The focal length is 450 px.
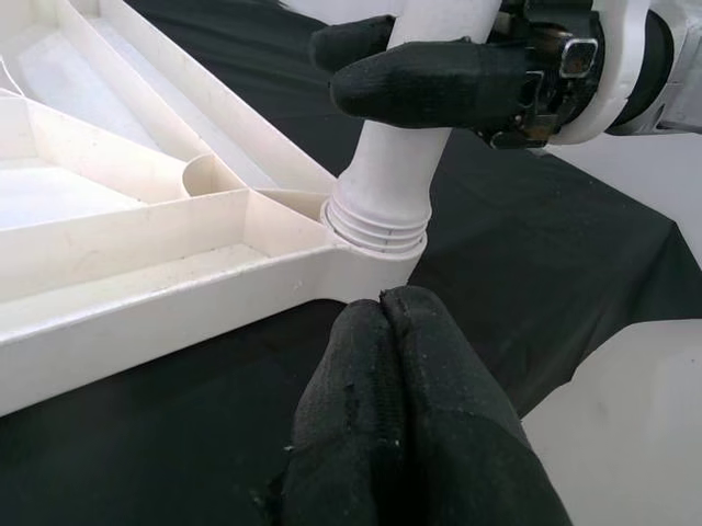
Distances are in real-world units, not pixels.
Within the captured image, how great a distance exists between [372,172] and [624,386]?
1.622ft

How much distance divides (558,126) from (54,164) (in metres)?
0.263

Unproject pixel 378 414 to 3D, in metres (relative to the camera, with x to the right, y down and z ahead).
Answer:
(0.004, 0.021, 0.062)

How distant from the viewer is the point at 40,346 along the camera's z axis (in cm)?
14.2

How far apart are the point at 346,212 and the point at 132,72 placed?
20.9cm

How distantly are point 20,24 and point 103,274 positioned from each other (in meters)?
0.314

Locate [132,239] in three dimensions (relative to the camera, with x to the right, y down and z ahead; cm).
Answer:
(-9.6, -1.2, 19.9)

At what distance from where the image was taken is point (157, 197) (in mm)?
243

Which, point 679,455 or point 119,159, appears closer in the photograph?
point 119,159

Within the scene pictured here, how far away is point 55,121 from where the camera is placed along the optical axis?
0.249 m

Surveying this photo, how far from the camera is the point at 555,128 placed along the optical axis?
176 millimetres

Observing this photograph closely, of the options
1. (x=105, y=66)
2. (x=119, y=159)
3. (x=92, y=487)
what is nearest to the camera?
(x=92, y=487)

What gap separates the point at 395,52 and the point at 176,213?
0.123 m

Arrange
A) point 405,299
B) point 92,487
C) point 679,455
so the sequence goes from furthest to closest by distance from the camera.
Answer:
point 679,455
point 92,487
point 405,299

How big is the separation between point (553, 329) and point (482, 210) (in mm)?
118

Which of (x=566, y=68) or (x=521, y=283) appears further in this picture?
(x=521, y=283)

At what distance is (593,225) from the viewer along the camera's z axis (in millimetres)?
396

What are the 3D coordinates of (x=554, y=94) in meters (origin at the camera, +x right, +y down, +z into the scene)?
(0.077, -0.063, 0.162)

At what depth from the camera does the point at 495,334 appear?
0.791 ft

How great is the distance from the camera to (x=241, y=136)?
1.024 feet

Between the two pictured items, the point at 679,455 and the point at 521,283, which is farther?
the point at 679,455

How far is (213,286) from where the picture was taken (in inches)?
6.96

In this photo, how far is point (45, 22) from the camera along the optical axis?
0.396 meters
